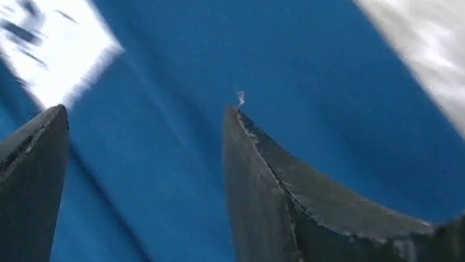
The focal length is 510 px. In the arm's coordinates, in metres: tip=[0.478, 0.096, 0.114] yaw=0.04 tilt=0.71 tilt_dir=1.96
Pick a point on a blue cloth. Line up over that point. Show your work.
Blue cloth: pixel (281, 34)
Going straight down, the gripper lands at: (209, 54)
Error right in the picture ≈ 0.031 m
Error up in the picture ≈ 0.011 m
Picture right, in the arm's axes = (cos(yaw), sin(yaw)) = (cos(0.04), sin(0.04)) = (0.999, 0.040)
Picture up, in the arm's axes = (-sin(yaw), cos(yaw)) = (-0.040, 0.999)
Move = error right × picture right + error up × picture up = 0.031 × (0.999, 0.040) + 0.011 × (-0.040, 0.999) = (0.031, 0.012) m
New position = tip + move = (0.478, 0.096) + (0.031, 0.012) = (0.509, 0.108) m
Distance to move = √(0.031² + 0.012²) = 0.033 m
Lined up to begin with (within 0.02 m)? 0.033 ≥ 0.02, so no
